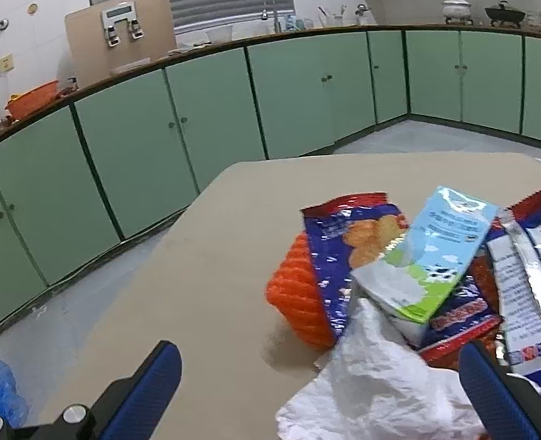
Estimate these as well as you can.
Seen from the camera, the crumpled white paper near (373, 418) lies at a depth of 0.4 feet.
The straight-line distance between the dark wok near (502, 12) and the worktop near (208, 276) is 8.3 feet.
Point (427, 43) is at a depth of 6.7 feet.
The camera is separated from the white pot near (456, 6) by 6.1 feet.
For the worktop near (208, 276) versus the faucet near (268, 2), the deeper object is the faucet.
